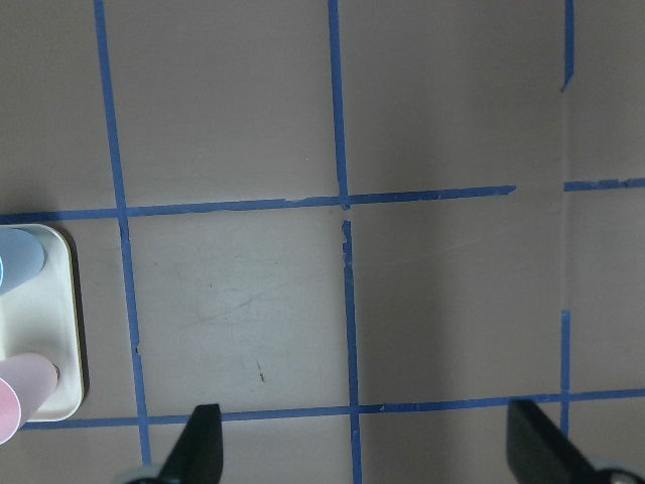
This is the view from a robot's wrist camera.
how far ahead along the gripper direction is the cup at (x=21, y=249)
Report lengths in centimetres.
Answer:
30.2
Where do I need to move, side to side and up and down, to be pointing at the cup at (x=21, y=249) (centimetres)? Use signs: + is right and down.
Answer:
(-31.5, -1.8)
